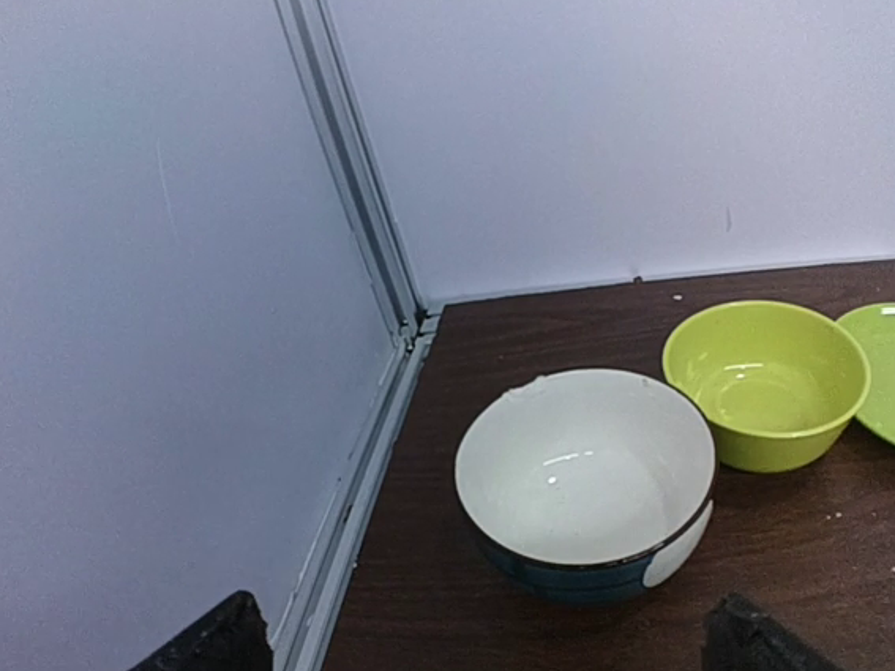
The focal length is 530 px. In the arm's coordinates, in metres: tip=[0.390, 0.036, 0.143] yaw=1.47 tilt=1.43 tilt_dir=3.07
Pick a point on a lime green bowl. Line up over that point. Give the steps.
Lime green bowl: at (777, 378)
Spot straight below the gripper: below the image
Gap right in the image ≈ 0.156 m
Gap up in the image ≈ 0.186 m
Image right, in the arm's axes = (cos(yaw), sin(yaw)) = (cos(1.47), sin(1.47)) = (0.101, 0.995)
Image up, in the arm's axes = (-sin(yaw), cos(yaw)) = (-0.995, 0.101)
Move = gap right × image right + gap up × image up = 0.156 × (0.101, 0.995) + 0.186 × (-0.995, 0.101) = (-0.169, 0.174) m
New position = tip + move = (0.390, 0.036) + (-0.169, 0.174) = (0.221, 0.210) m
Distance to move = √((-0.169)² + 0.174²) = 0.243 m
Lined up before the move (within 0.02 m)? 0.243 ≥ 0.02, so no
